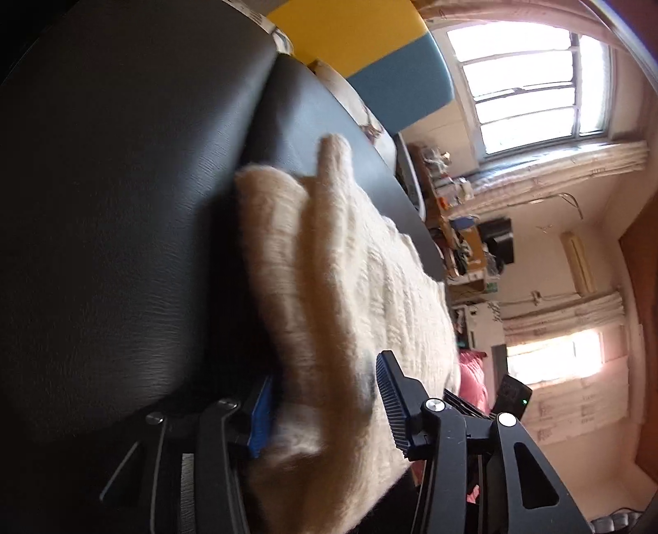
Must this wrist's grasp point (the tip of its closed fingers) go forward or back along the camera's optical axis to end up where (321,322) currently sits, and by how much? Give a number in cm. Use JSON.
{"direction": "back", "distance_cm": 2.6}

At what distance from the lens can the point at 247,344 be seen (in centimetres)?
11.4

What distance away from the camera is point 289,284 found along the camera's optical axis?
104 millimetres

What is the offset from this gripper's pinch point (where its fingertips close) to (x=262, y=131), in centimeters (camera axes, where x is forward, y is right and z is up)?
(4.4, -5.3, 16.4)

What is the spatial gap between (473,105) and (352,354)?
65.61 inches

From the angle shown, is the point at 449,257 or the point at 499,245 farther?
the point at 499,245

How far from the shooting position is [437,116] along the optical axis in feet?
3.609

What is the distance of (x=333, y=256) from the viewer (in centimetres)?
11.1

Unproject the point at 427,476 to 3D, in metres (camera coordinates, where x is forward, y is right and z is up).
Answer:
(0.053, 0.028, -0.053)

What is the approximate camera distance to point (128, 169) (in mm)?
79

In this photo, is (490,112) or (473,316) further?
(473,316)

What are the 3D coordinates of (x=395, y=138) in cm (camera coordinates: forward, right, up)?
(95.1, 29.6, 66.1)

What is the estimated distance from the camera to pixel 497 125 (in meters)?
1.141

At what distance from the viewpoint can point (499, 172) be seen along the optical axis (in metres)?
1.356

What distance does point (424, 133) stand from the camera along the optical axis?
1.218m

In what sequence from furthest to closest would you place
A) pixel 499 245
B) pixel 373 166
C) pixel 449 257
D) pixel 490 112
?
1. pixel 499 245
2. pixel 449 257
3. pixel 490 112
4. pixel 373 166

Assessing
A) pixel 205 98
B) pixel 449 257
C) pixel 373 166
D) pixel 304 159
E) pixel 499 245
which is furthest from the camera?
pixel 499 245

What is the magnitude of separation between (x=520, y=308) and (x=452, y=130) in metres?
2.370

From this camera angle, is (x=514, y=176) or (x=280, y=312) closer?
(x=280, y=312)

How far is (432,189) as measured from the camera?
1.208m

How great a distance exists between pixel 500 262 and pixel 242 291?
9.456 ft

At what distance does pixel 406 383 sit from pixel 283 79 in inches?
12.69

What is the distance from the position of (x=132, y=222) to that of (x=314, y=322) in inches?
3.57

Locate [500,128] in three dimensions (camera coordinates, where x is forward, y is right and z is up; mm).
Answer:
(1150, 1164, 1078)

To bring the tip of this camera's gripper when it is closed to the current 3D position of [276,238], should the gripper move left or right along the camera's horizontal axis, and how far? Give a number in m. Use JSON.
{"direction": "left", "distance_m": 0.022}

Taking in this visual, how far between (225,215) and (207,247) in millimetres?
24

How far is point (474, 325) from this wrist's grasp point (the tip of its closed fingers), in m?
3.081
